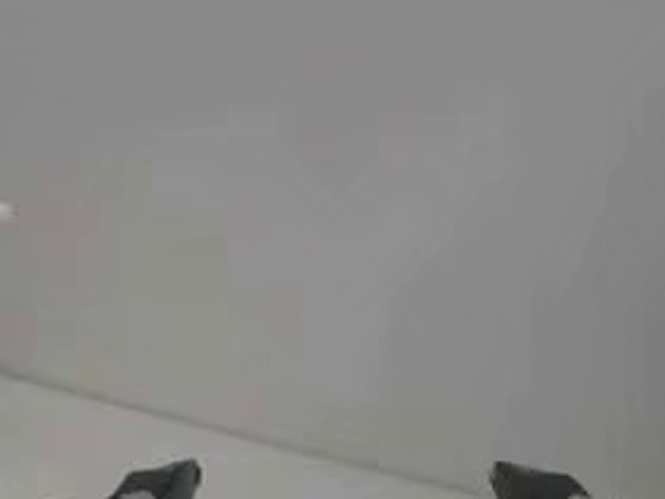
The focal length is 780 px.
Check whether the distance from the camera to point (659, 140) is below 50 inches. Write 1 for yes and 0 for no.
1
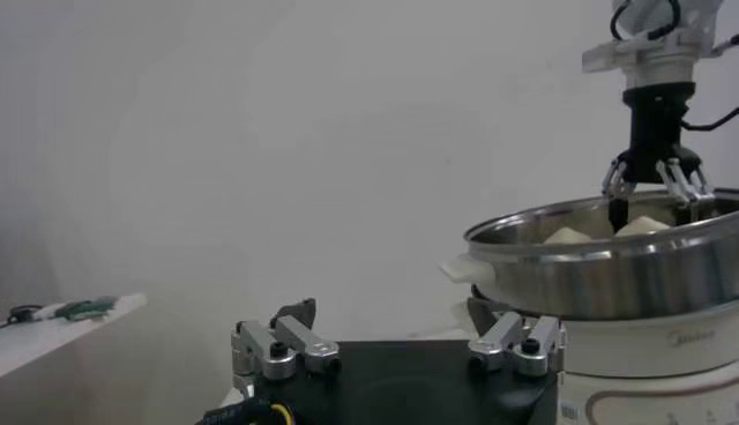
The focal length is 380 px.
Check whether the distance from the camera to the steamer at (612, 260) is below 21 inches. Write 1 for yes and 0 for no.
1
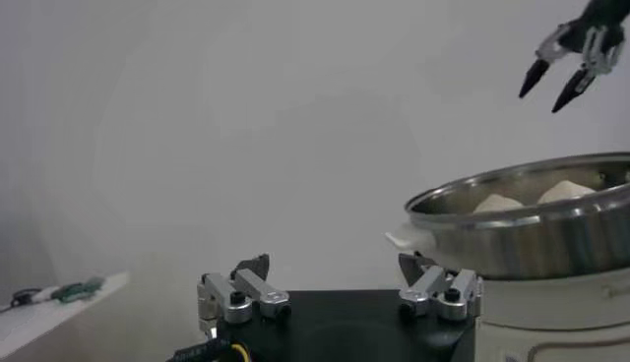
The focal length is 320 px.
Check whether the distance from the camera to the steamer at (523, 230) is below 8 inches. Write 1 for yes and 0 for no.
0
